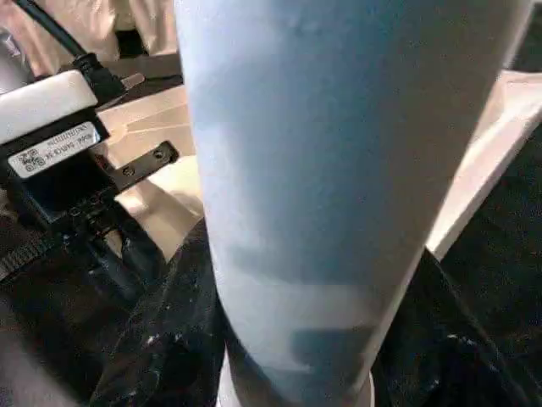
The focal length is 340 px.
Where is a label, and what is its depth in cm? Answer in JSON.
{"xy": [42, 156], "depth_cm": 17.0}
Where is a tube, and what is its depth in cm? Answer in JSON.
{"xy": [335, 110], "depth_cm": 4.1}
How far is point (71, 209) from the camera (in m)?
0.194
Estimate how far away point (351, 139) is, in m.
0.043
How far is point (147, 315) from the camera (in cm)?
6.3
